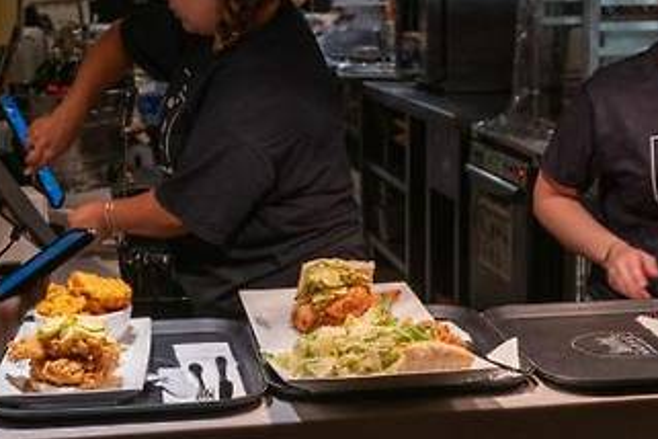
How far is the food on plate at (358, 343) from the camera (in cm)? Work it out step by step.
Edges: (265, 357), (466, 343)
True size ≈ 30.3 cm
Apparent size = √((466 − 265)² + (357 − 343)²) = 201 px
Focal length ≈ 1410 px
Distance from the camera = focal length × true size ÷ apparent size = 1410 × 30.3 ÷ 201 = 212.6 cm
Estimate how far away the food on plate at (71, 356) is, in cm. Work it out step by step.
Edges: (8, 350), (121, 354)
True size ≈ 16.7 cm
Apparent size = √((121 − 8)² + (354 − 350)²) = 113 px
Distance from the camera = focal length × true size ÷ apparent size = 1410 × 16.7 ÷ 113 = 208.4 cm
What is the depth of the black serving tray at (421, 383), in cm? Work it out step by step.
Edges: (264, 364), (519, 353)
True size ≈ 37.5 cm
Apparent size = √((519 − 264)² + (364 − 353)²) = 255 px
Distance from the camera = focal length × true size ÷ apparent size = 1410 × 37.5 ÷ 255 = 207.4 cm
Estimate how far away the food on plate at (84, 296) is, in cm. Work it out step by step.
Edges: (36, 307), (131, 305)
True size ≈ 15.7 cm
Apparent size = √((131 − 36)² + (307 − 305)²) = 95 px
Distance from the camera = focal length × true size ÷ apparent size = 1410 × 15.7 ÷ 95 = 233.0 cm
